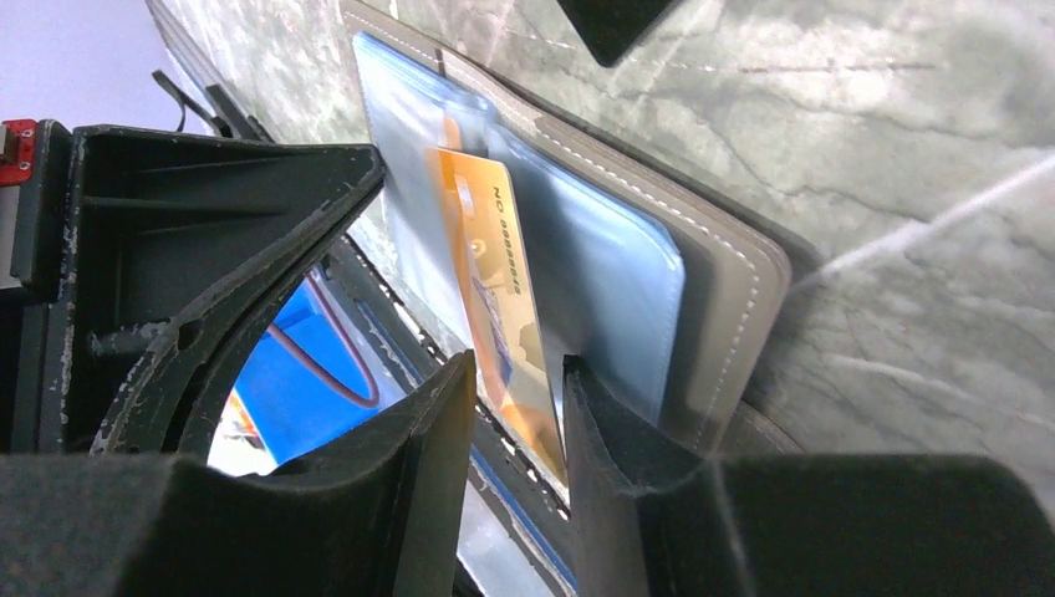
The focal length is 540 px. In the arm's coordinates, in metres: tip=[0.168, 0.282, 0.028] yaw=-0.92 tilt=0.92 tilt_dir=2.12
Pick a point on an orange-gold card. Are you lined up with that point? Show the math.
Orange-gold card: pixel (474, 185)
Spot straight below the gripper: (519, 362)
Offset right in the picture: about -0.019 m
Offset up in the picture: about 0.046 m
Picture right, in the arm's axes = (cos(yaw), sin(yaw)) = (cos(-0.92), sin(-0.92)) = (0.606, -0.796)
Picture up, in the arm's axes = (-sin(yaw), cos(yaw)) = (0.796, 0.606)
Move = offset right * picture right + offset up * picture up = -0.019 * (0.606, -0.796) + 0.046 * (0.796, 0.606) = (0.025, 0.043) m
Goal = tip + move = (0.168, 0.282) + (0.025, 0.043) = (0.193, 0.325) m
Length of the move = sqrt(0.025^2 + 0.043^2) = 0.050 m
Lined up (within 0.02 m)? 0.050 >= 0.02, so no
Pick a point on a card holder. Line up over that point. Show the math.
Card holder: pixel (734, 261)
Spot straight below the gripper: (519, 362)
Offset right in the picture: about 0.044 m
Offset up in the picture: about 0.059 m
Picture right, in the arm's axes = (cos(yaw), sin(yaw)) = (cos(-0.92), sin(-0.92)) = (0.606, -0.796)
Picture up, in the arm's axes = (-sin(yaw), cos(yaw)) = (0.796, 0.606)
Move = offset right * picture right + offset up * picture up = 0.044 * (0.606, -0.796) + 0.059 * (0.796, 0.606) = (0.074, 0.001) m
Goal = tip + move = (0.168, 0.282) + (0.074, 0.001) = (0.242, 0.283) m
Length of the move = sqrt(0.074^2 + 0.001^2) = 0.074 m
Lined up before moving (within 0.02 m)? 0.074 >= 0.02, so no
